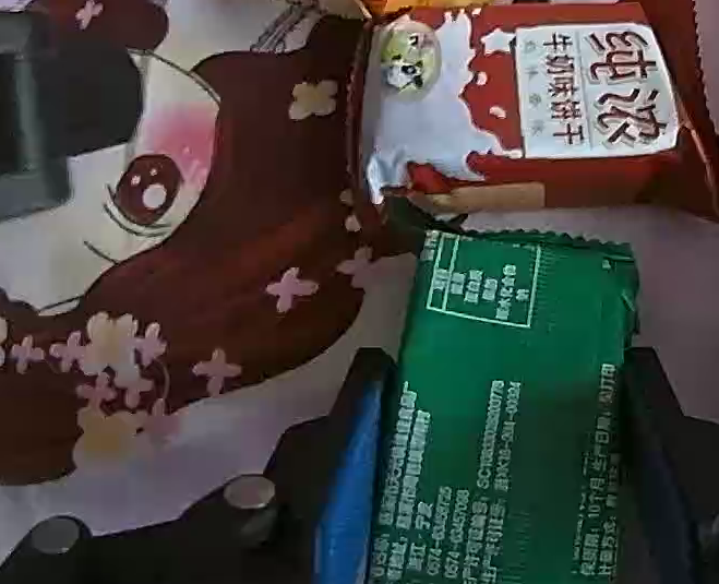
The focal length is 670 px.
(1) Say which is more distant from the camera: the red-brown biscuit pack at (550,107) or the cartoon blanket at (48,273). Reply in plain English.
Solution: In this photo, of the red-brown biscuit pack at (550,107) and the cartoon blanket at (48,273), the more distant one is the cartoon blanket.
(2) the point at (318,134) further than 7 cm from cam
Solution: yes
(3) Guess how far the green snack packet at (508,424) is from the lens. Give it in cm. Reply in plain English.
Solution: The green snack packet at (508,424) is at a depth of 10.9 cm.
